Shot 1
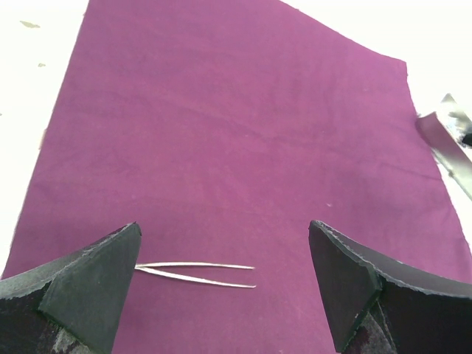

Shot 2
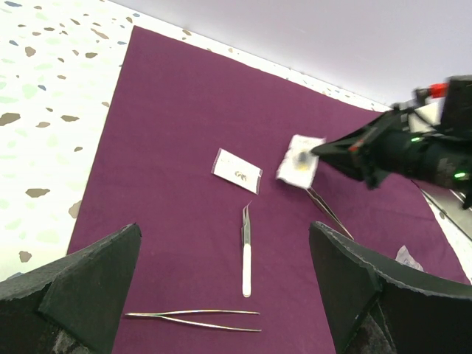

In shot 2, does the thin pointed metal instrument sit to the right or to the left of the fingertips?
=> left
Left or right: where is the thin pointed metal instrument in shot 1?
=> left
